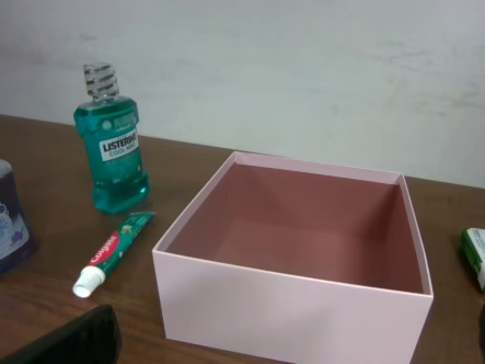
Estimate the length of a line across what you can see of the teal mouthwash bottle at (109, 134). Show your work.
Real size ≈ 17.8 cm
Endpoints: (96, 62), (123, 209)
Size in the image = √((123 - 96)² + (209 - 62)²) = 149 px
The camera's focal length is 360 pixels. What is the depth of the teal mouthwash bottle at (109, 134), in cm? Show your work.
Depth = focal length · real size / size in the image = 360 · 17.8 / 149 = 43.0 cm
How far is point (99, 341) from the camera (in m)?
0.09
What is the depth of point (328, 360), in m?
0.27
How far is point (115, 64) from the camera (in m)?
0.65
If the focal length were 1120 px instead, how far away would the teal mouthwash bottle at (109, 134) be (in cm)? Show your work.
Depth = focal length · real size / size in the image = 1120 · 17.8 / 149 = 133.8 cm
